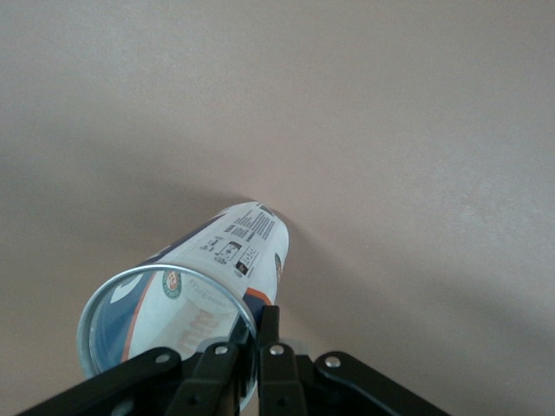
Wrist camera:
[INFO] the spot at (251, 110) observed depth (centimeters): 32.5
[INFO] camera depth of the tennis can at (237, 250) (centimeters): 17.6
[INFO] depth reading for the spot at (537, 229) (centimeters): 31.5
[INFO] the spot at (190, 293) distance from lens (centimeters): 21.6
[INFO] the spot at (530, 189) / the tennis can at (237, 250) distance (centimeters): 29.3
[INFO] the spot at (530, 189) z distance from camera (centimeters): 31.1
